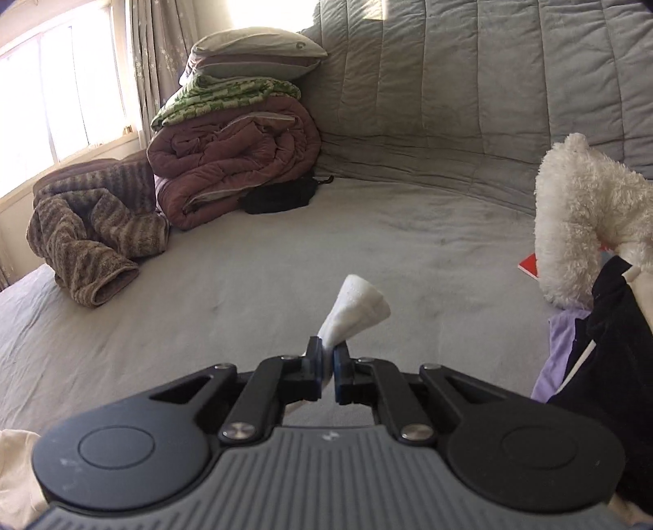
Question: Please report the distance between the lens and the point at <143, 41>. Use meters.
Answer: 1.411 m

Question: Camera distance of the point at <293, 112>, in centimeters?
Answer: 82.1 cm

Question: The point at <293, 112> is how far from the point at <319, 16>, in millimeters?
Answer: 389 mm

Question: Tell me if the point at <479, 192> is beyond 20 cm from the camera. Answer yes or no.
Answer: yes

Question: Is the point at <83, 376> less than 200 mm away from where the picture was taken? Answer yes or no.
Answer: no

